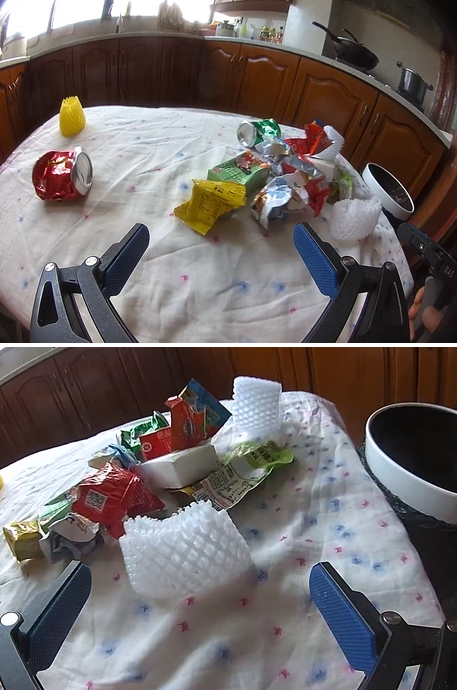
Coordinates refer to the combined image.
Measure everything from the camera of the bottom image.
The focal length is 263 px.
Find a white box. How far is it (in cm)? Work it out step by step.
Pixel: (181, 465)
Endpoints: (171, 453), (183, 488)
Apparent size = √((183 - 171)² + (488 - 453)²) = 37 px
Physical size ≈ 3.2 cm
Distance from the camera = focal length × physical size / apparent size = 263 × 3.2 / 37 = 22.7 cm
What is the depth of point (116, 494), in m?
0.206
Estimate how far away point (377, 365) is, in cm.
49.9
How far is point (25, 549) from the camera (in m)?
0.212
